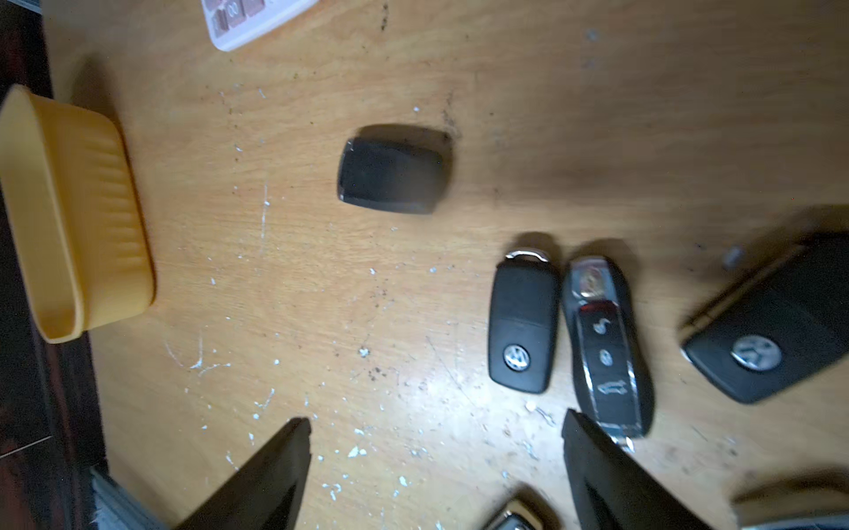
**How far is the black key fob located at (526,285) from the closed-fingertip point along each camera axis (x right, y down, z forward)? Report x, y, z in centimetres, measured from the fingertips.**
(4.6, -4.0, 4.8)

